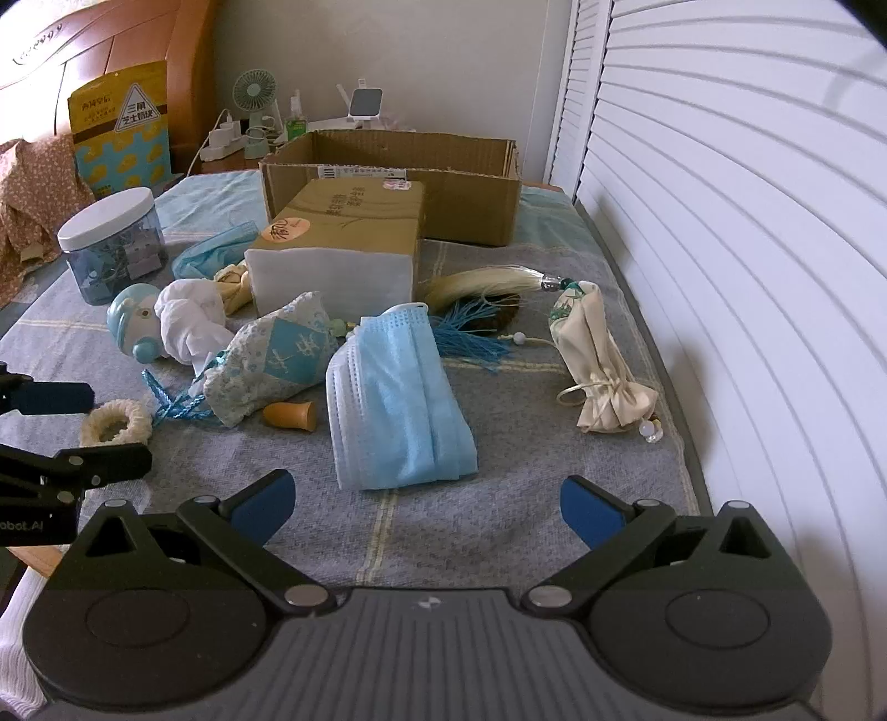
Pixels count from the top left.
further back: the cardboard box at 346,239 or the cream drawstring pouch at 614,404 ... cardboard box
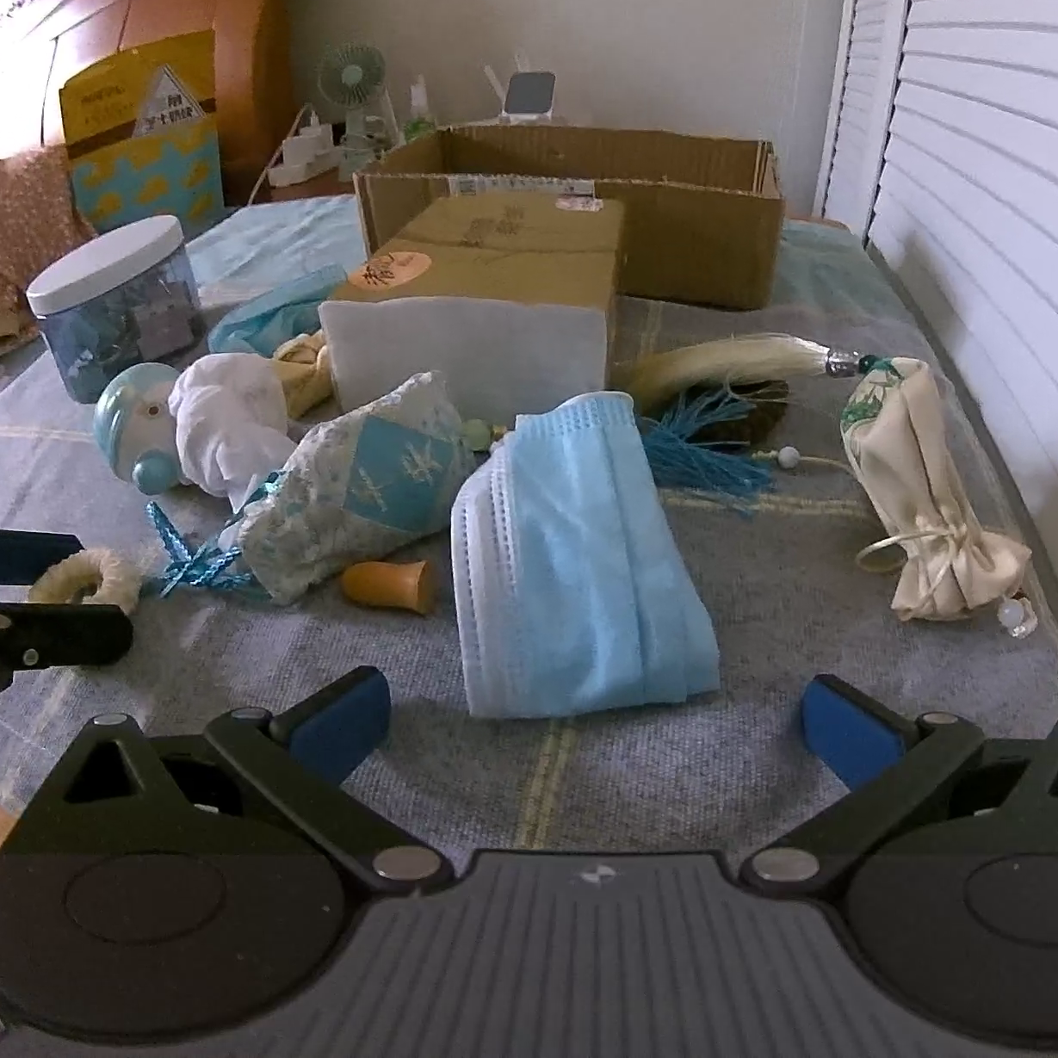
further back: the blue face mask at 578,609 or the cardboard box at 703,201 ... cardboard box
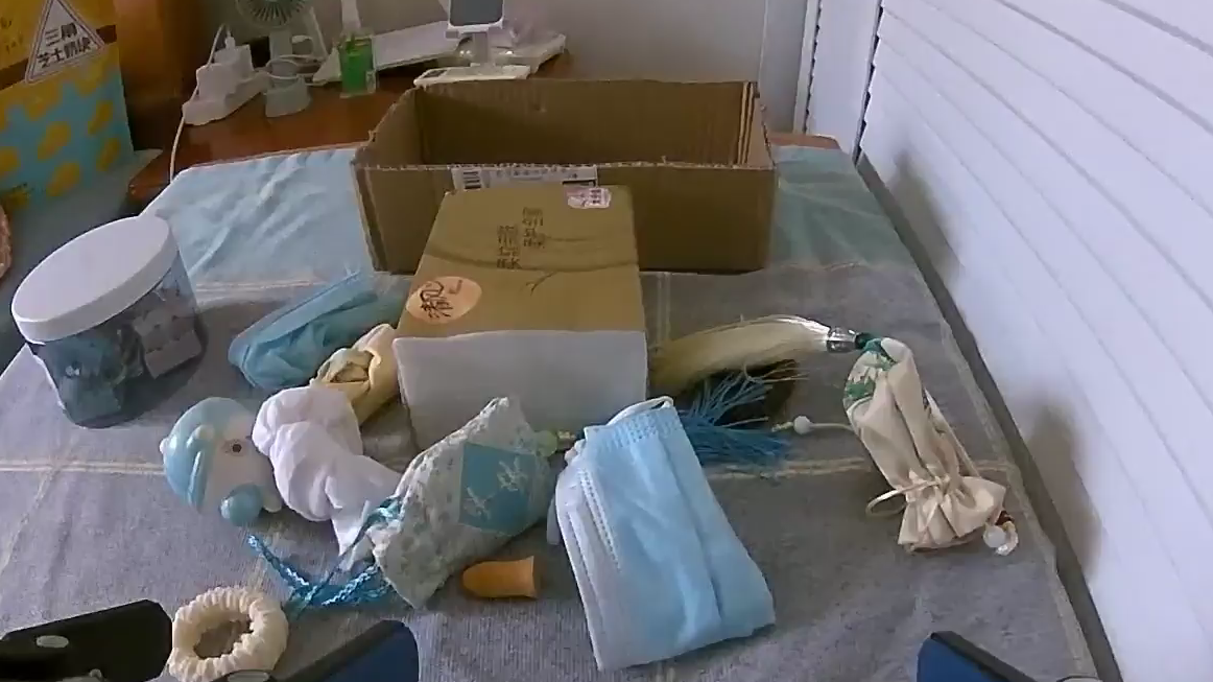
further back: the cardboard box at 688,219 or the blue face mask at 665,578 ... cardboard box
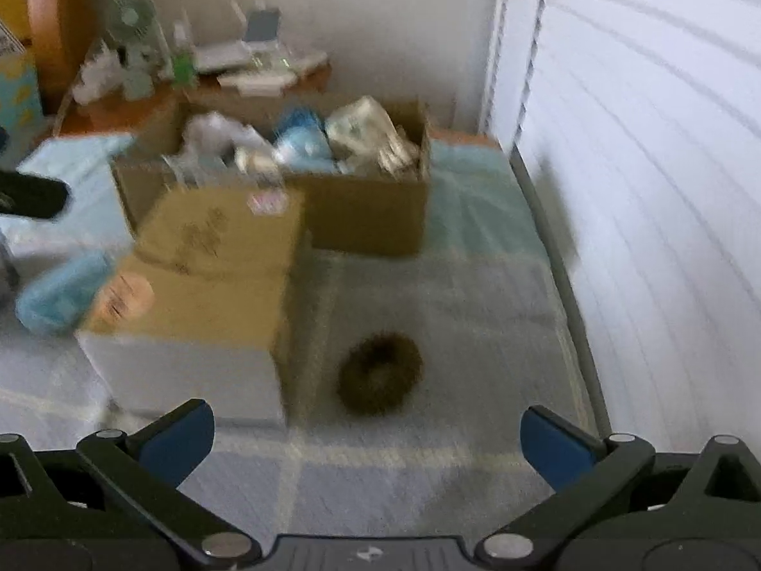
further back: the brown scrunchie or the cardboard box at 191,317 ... brown scrunchie
